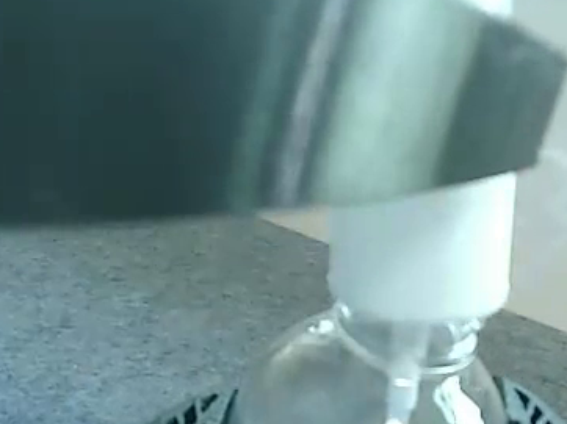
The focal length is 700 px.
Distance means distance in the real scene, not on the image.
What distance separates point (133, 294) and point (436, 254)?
0.374 meters

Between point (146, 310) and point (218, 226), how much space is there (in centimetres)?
14.5

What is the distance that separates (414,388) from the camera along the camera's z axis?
3.55 inches

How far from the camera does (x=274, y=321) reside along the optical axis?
0.423m

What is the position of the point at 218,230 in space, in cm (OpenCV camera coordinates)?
(-5.0, 1.5, 54.4)

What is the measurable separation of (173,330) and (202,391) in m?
0.061

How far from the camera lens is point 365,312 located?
89 mm

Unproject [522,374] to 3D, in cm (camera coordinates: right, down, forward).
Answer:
(13.8, 9.4, 39.5)

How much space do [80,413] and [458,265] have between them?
0.919 ft

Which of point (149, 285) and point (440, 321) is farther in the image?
point (149, 285)

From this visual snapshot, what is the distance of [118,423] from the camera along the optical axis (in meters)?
0.321

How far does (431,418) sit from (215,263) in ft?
1.334

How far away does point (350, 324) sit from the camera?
3.62 inches

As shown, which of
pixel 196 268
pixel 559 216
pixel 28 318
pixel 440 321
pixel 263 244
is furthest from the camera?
pixel 263 244

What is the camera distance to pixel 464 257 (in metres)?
0.084

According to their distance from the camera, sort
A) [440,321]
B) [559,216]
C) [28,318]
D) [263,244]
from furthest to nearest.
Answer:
[263,244] > [559,216] > [28,318] > [440,321]

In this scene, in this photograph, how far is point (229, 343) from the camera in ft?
1.295

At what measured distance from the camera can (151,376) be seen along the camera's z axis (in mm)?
358

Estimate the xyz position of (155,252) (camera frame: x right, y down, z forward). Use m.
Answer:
(-0.089, 0.029, 0.496)

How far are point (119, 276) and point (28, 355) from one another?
102mm

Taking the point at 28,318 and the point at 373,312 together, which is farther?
the point at 28,318

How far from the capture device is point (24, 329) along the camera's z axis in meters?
0.388

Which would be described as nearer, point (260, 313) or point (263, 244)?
point (260, 313)
